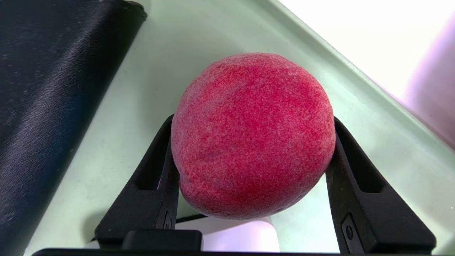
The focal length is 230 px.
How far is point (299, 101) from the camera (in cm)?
8.1
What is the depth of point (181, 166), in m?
0.085
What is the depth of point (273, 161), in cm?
7.9
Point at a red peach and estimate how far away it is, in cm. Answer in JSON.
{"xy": [252, 134], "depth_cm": 7.9}
